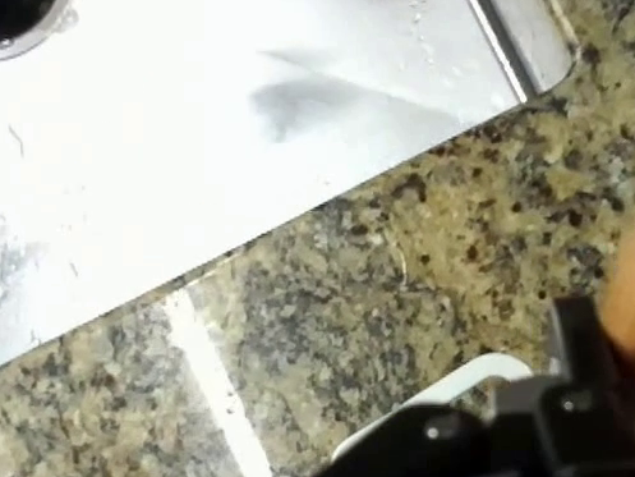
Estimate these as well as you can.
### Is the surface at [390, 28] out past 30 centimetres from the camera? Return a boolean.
true

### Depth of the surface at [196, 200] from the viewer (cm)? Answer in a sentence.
In this image, the depth of the surface at [196, 200] is roughly 61.2 centimetres.

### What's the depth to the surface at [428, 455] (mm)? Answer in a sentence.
Along the camera's viewing axis, the surface at [428, 455] is 117 millimetres out.

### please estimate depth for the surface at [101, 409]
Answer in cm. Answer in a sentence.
The surface at [101, 409] lies at roughly 43.8 centimetres from the camera.

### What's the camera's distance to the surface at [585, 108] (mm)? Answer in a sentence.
Relative to the camera, the surface at [585, 108] sits at a depth of 411 millimetres.

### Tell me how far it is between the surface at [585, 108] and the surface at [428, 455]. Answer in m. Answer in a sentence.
In the real scene, the surface at [585, 108] and the surface at [428, 455] are separated by 0.324 metres, point to point.

